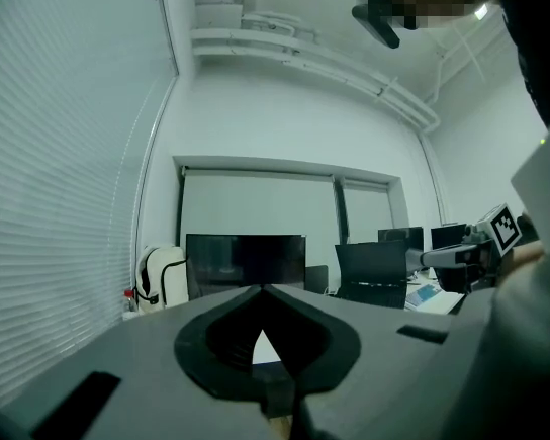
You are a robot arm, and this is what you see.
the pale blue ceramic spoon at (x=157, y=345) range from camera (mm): Not in frame
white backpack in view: Y
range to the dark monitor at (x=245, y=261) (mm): 748
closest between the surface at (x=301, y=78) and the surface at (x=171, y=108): surface at (x=171, y=108)
